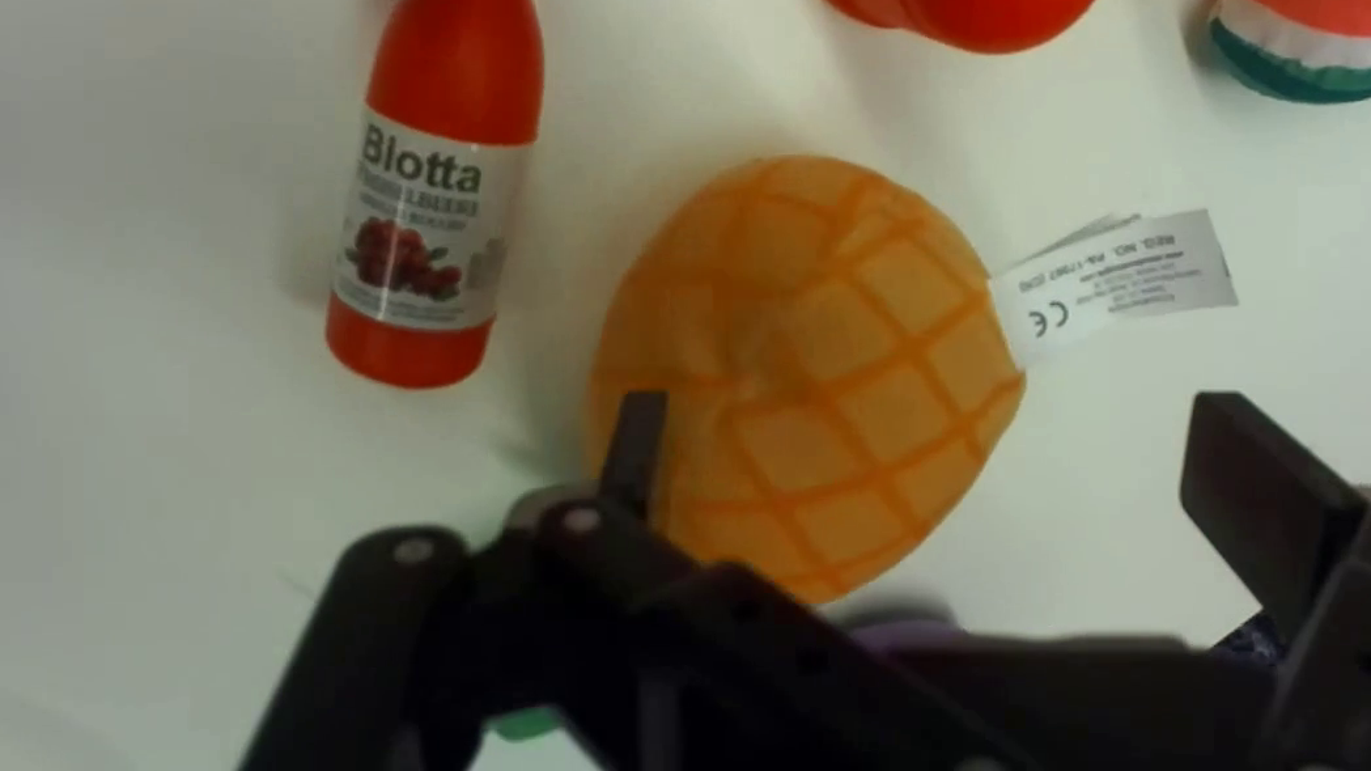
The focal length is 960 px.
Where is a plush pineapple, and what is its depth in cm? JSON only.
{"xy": [810, 359], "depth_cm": 17.6}
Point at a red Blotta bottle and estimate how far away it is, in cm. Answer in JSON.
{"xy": [433, 210], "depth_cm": 17.8}
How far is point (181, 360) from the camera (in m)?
0.204
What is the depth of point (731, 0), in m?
0.213
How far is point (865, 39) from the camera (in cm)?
22.9
